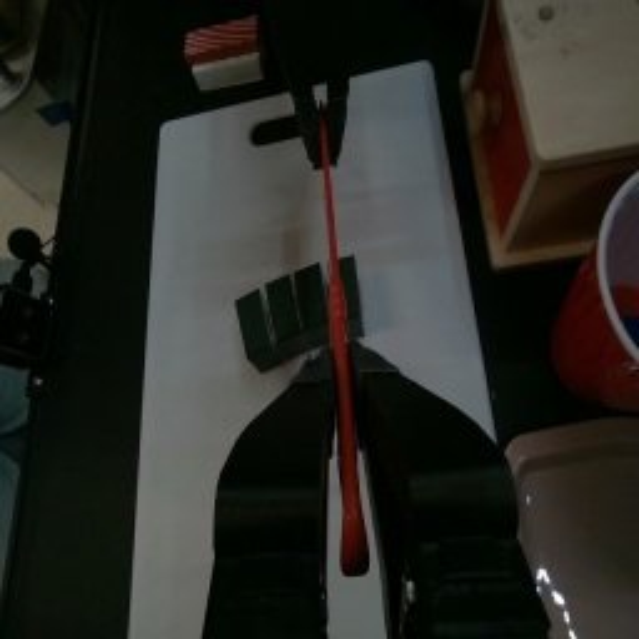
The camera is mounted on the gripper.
The distance from the camera to pixel 413,215 exceeds that to pixel 290,567 by 25.9 centimetres.
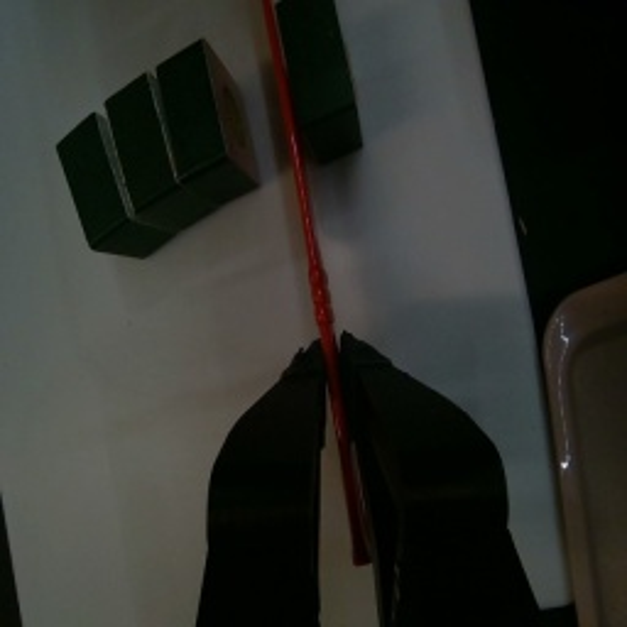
The distance from the camera to pixel 356,593 exceeds that to pixel 255,420 by 8.0 centimetres.
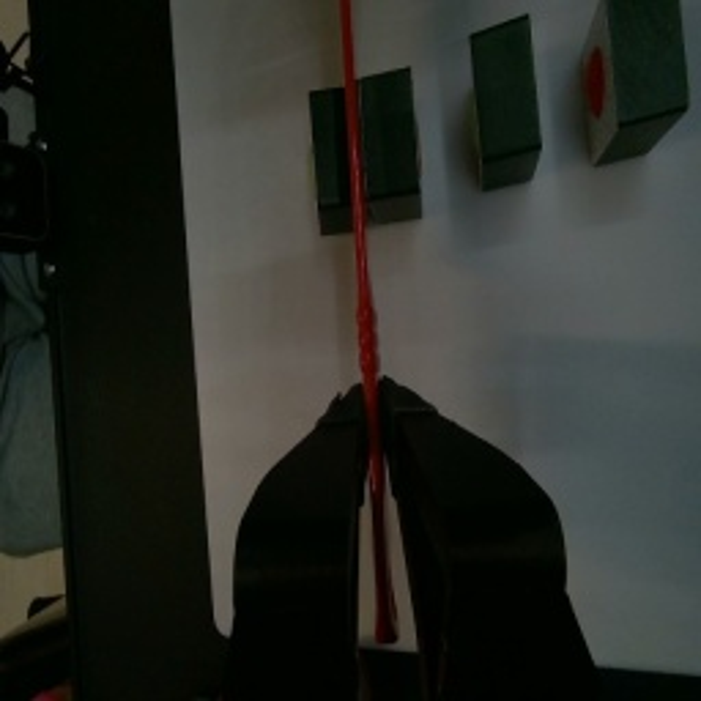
The distance from the camera to pixel 313,261 exceeds that to pixel 595,206 by 3.8 centimetres.
